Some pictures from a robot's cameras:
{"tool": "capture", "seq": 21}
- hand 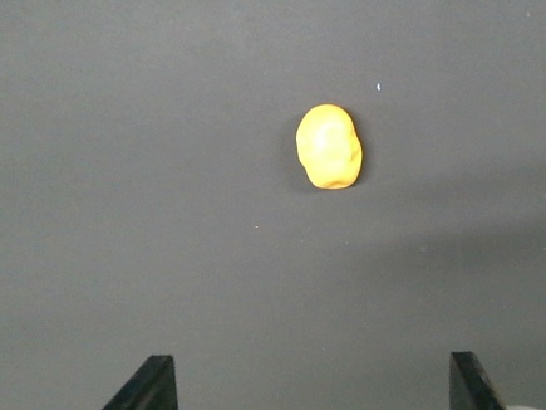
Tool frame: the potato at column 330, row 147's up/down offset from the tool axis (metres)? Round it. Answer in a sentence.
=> According to the wrist camera, the potato at column 330, row 147 sits relative to the claw's center line at 0.09m up.
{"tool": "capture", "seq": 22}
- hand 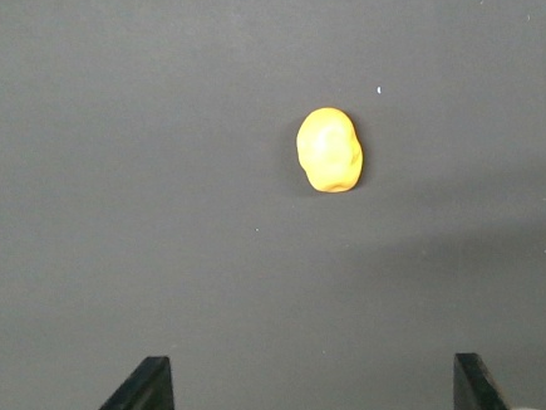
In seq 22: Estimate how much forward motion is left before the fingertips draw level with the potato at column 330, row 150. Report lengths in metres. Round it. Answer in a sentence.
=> Moving straight along its axis, the tool tip reaches the level of the potato at column 330, row 150 after 0.36m.
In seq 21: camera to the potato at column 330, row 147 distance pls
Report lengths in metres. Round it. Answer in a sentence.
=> From the look of it, the potato at column 330, row 147 is 0.51m from the camera.
